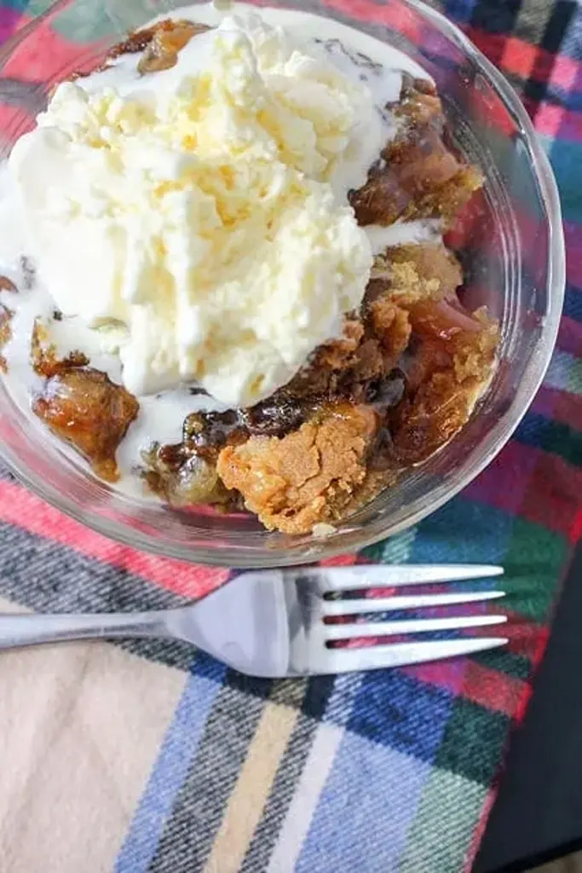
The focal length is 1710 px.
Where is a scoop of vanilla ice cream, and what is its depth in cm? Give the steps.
Pixel: (204, 209)
Edge pixels: (138, 392), (271, 28)
Span in the image = √((271 − 138)² + (392 − 28)²) = 388 px
True span ≈ 7.7 cm
Depth = focal length × true span ÷ span in the image = 1710 × 7.7 ÷ 388 = 33.9 cm
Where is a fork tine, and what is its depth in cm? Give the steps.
Pixel: (392, 575)
Edge pixels: (287, 575), (502, 571)
Span in the image = √((502 − 287)² + (575 − 571)²) = 215 px
True span ≈ 5.1 cm
Depth = focal length × true span ÷ span in the image = 1710 × 5.1 ÷ 215 = 40.6 cm
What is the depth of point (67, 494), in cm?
38.9
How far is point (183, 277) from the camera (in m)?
0.33
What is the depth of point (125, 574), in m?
0.41
